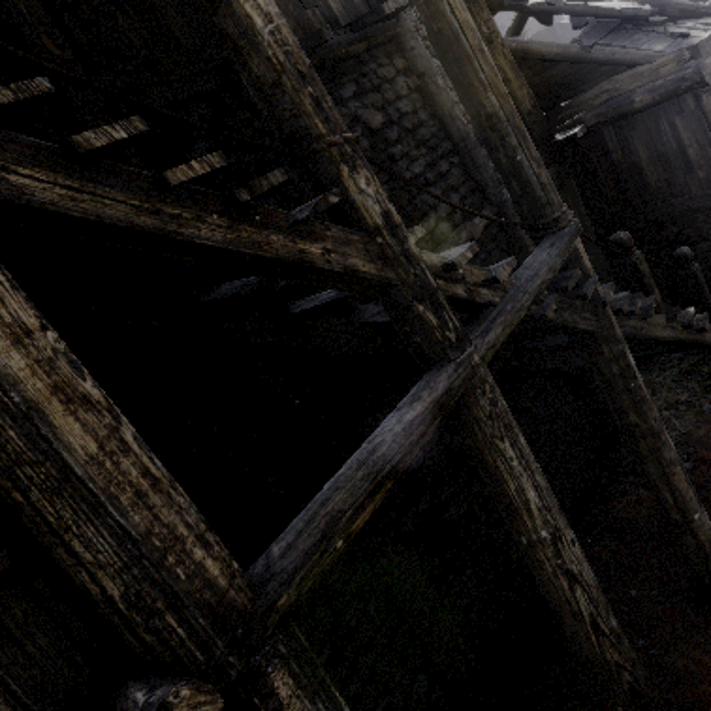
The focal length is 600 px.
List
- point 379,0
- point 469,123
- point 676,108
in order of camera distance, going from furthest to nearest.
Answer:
point 676,108 > point 469,123 > point 379,0

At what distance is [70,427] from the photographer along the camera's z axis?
8.18ft

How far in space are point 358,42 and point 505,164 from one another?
3.13 metres

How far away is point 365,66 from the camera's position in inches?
299

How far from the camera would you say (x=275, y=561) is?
121 inches

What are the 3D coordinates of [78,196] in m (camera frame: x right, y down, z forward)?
(-1.20, -0.71, 2.77)

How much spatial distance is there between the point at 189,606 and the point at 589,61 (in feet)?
42.9

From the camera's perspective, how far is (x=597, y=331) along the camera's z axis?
5.83 metres

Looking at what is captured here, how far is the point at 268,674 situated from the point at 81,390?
4.92 ft

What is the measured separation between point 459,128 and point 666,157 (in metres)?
6.18

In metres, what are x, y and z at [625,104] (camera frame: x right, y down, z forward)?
(5.69, -5.30, 11.84)

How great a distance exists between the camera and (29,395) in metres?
2.42

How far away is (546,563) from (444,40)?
446 cm

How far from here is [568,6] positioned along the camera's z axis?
40.2ft

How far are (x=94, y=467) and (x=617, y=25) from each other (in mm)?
14900

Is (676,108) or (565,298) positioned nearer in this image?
(565,298)

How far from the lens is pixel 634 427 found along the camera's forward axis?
6268 millimetres

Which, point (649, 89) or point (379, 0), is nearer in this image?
point (379, 0)

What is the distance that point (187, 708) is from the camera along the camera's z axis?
8.20ft

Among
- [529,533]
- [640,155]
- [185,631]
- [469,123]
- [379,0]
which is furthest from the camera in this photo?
[640,155]

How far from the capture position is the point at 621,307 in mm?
6068

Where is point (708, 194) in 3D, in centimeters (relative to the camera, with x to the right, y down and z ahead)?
(740, -338, 1169)

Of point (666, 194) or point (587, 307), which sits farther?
point (666, 194)
